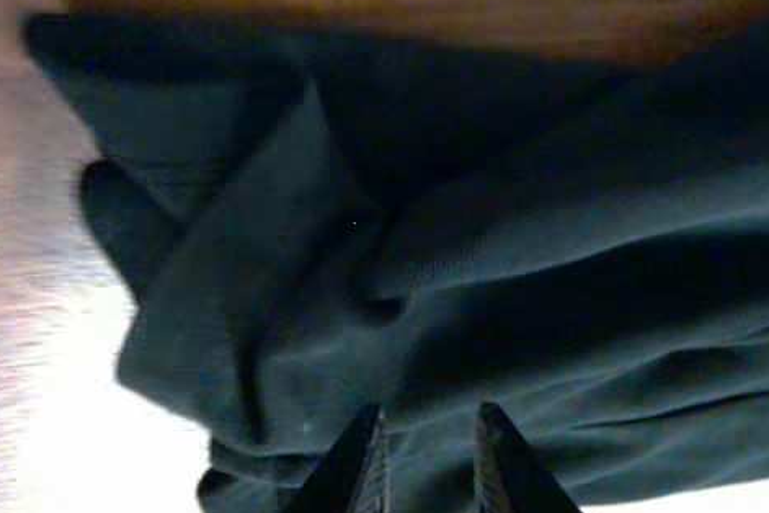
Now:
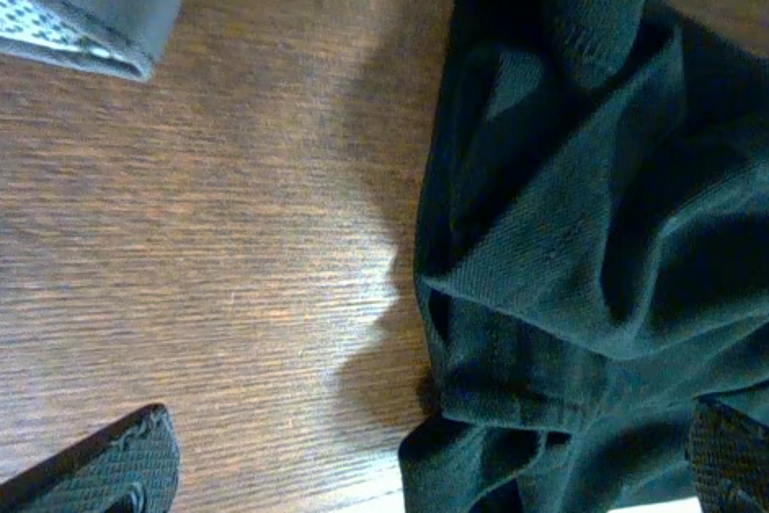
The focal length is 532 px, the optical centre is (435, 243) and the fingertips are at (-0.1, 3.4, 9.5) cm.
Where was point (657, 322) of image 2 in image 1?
[419, 400]
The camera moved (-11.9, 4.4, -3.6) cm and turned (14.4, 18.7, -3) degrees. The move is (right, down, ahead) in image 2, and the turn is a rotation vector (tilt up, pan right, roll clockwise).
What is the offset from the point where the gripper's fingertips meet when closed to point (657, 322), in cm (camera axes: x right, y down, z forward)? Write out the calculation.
In image 1: (419, 400)
Lens distortion: small
Without the rotation = (419, 400) rotated by (-14.4, -18.7, 3) degrees = (208, 574)
Disparity in x = 208 - 657 = -449 px
Pixels from centre = 208 - 435 = -227 px
Depth = (focal length × move right - pixels from centre × move ahead) / disparity = (532 × (-11.9) - (-227) × (-3.6)) / (-449) = (-6330.8 - 817.2) / (-449) = -7148 / (-449) = 15.9 cm
Right of the camera = (x - centre x) × depth / focal length = (657 - 435) × 15.9 / 532 = 6.6 cm
Down from the camera = (y - centre y) × depth / focal length = (322 - 243) × 15.9 / 532 = 2.4 cm
From the fingertips = (right, down, depth) - fingertips = (6.6, 2.4, 15.9) - (-0.1, 3.4, 9.5) = (6.7, -1.0, 6.4) cm
Between the fingers? no
